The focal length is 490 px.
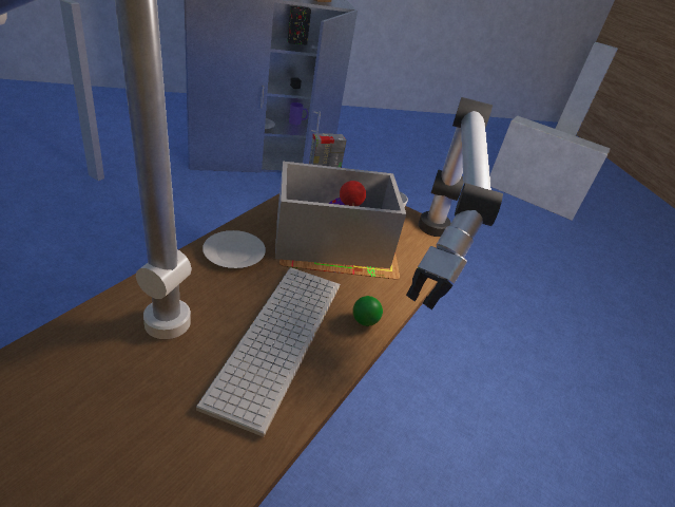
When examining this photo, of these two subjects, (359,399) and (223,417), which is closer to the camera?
(223,417)

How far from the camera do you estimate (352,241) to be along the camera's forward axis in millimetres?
1207

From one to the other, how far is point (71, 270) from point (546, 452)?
1.953 m

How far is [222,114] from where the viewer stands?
263.8 cm

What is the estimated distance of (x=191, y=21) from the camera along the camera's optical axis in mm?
2328

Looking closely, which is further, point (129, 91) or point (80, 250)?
point (80, 250)

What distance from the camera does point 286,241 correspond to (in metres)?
1.193

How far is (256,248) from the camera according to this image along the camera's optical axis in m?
1.232

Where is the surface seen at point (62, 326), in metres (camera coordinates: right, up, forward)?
(-0.539, -0.144, 0.955)

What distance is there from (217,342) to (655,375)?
6.446ft

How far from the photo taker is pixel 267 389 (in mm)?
897

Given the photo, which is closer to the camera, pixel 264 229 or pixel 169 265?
pixel 169 265

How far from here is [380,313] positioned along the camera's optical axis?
3.482ft

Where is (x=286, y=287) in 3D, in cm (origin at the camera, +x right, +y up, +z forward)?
(-11.8, -7.9, 112.4)

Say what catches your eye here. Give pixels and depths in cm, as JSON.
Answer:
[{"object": "keyboard", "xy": [269, 354], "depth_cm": 96.6}, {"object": "plate", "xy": [234, 249], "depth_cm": 122.4}, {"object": "ball", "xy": [367, 311], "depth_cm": 104.9}]

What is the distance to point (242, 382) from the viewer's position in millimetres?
899

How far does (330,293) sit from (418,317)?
42.20 inches

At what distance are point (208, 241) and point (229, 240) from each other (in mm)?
55
